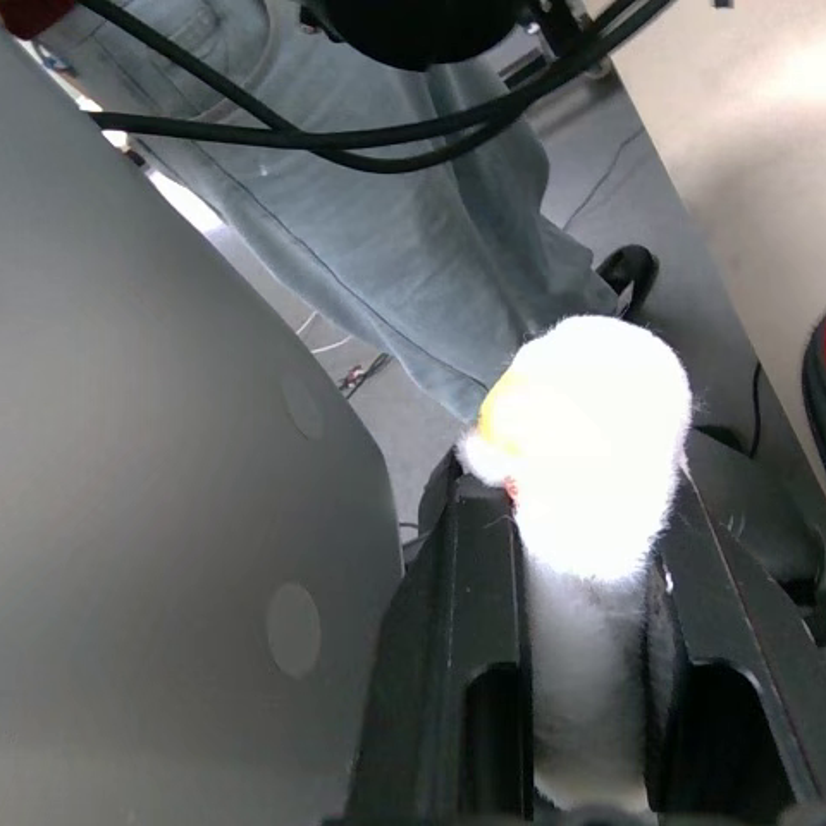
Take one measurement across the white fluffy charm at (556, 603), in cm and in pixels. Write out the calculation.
Real size: about 5.3 cm
Edge pixels: (537, 786), (587, 317)
Size in pixels = sqrt((587 - 537)^2 + (786 - 317)^2) = 472 px
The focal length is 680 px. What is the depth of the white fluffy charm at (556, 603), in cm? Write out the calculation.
Distance = focal length * real size / size in pixels = 680 * 5.3 / 472 = 7.6 cm
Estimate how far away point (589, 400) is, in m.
0.074
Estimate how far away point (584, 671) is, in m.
0.071
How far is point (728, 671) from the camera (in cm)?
6.0
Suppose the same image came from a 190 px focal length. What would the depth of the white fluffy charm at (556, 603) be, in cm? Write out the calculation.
Distance = focal length * real size / size in pixels = 190 * 5.3 / 472 = 2.1 cm
